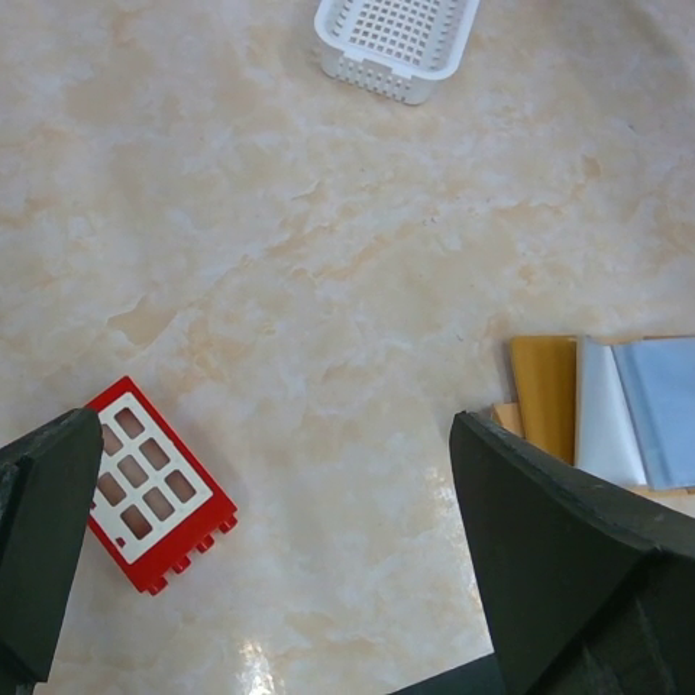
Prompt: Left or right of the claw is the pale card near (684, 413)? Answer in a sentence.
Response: With respect to the fingers, the pale card near (684, 413) is located on the right.

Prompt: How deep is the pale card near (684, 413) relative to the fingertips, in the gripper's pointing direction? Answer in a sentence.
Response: Moving straight along its axis, the tool tip reaches the level of the pale card near (684, 413) after 13.9 cm.

